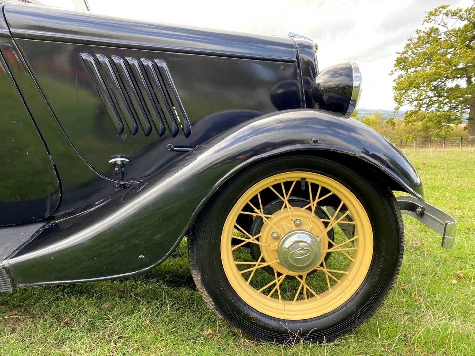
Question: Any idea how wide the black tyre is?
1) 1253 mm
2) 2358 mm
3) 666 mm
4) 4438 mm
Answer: 3)

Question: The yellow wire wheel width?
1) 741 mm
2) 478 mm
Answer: 2)

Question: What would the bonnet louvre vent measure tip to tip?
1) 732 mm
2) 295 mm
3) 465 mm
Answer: 3)

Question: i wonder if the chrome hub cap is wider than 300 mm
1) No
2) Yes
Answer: 1)

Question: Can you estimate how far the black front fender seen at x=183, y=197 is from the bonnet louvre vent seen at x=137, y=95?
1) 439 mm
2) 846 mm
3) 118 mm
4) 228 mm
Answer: 1)

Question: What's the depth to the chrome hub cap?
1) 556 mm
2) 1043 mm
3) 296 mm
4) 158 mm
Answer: 2)

